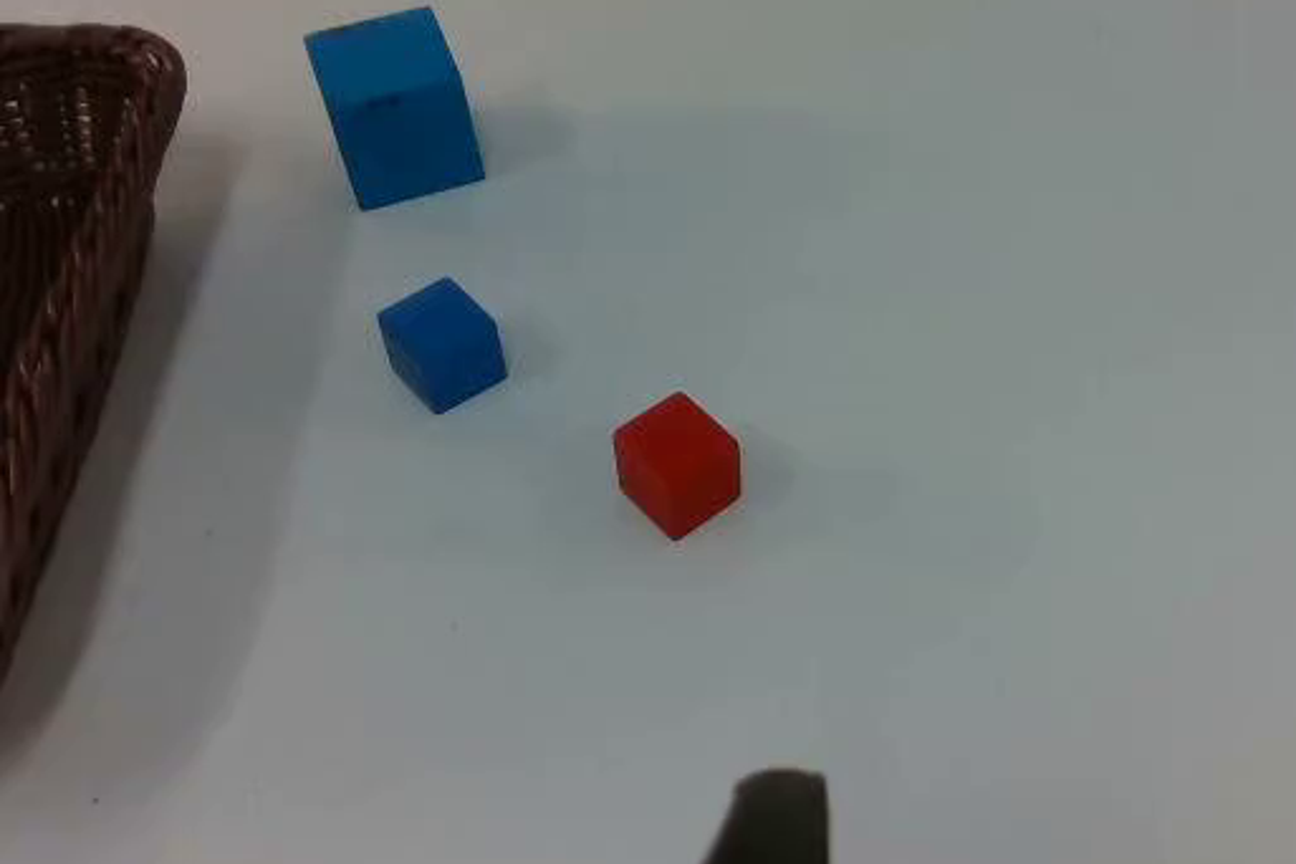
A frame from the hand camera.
To drag a selection box from the center of the red block located at (675, 463) to the center of the large blue block located at (395, 104) in top-origin pixel coordinates, would the y displacement be positive or negative?
A: negative
B: positive
=> A
Suppose a gust pushed the red block located at (675, 463) leftward in the camera's view. Would that bring it nearer to the small blue block located at (443, 344) side to side?
A: yes
B: no
=> A
The small blue block located at (443, 344) would fall on which page of a book spread, right or left, if the image is printed as-is?
A: right
B: left
=> B
If I tell you to grab whichever is farther left in the image, which do you take, the large blue block located at (395, 104) or the red block located at (675, 463)?
A: the large blue block
B: the red block
=> A
Suppose a robot drags the large blue block located at (395, 104) a little to the left. Relative to the image, is that away from the centre or toward the centre?
A: away from the centre
B: toward the centre
=> A
